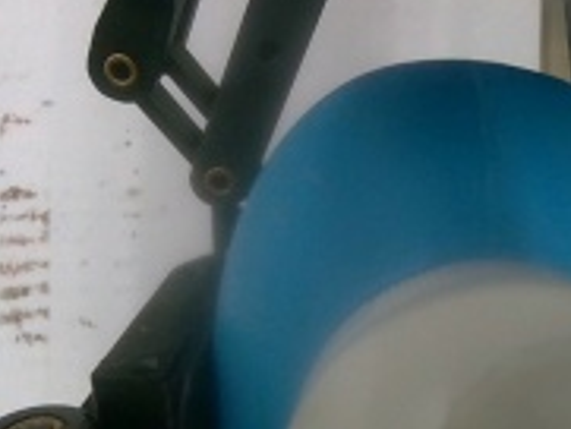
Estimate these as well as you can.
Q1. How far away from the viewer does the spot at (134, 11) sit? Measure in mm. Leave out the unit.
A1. 103

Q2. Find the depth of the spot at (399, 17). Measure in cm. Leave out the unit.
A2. 31

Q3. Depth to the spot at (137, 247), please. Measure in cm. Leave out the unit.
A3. 32

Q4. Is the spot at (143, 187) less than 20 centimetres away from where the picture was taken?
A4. Nope

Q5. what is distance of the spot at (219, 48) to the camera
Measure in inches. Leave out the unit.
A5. 13

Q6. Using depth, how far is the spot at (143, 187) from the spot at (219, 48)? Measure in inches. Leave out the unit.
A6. 3

